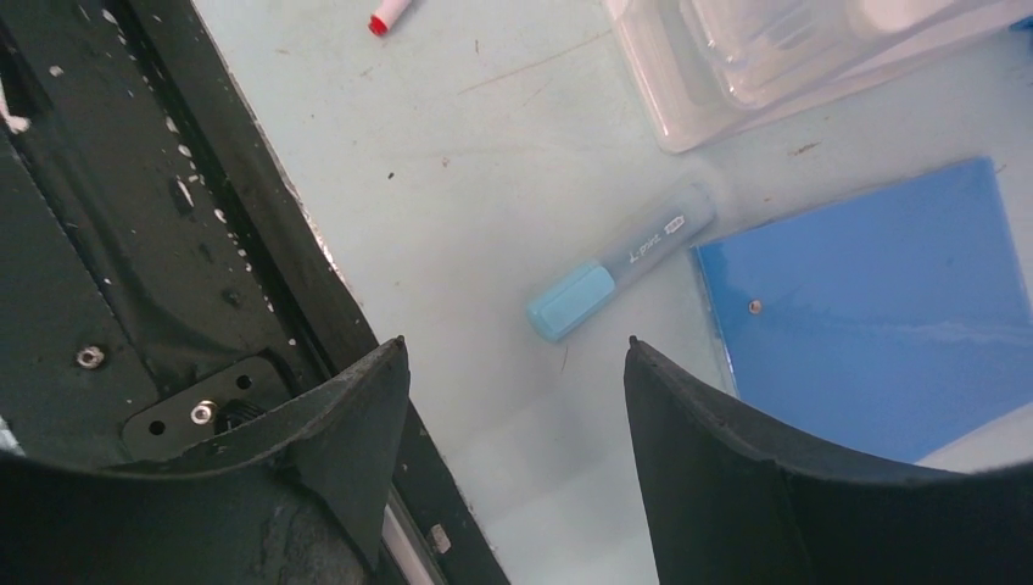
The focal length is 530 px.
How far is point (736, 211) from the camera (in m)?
0.298
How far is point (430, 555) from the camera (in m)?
0.266
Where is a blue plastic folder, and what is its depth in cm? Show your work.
Pixel: (880, 344)
Opposite edges: (841, 203), (921, 456)
Apparent size = √((921 - 841)² + (456 - 203)²) = 265 px
Actual size ≈ 15.6 cm
Depth = focal length × actual size / apparent size = 530 × 15.6 / 265 = 31.2 cm
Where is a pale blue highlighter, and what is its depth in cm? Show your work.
Pixel: (673, 222)
Opposite edges: (611, 245), (637, 278)
Apparent size = √((637 - 611)² + (278 - 245)²) = 42 px
Actual size ≈ 2.2 cm
Depth = focal length × actual size / apparent size = 530 × 2.2 / 42 = 27.8 cm
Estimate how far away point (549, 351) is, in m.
0.274
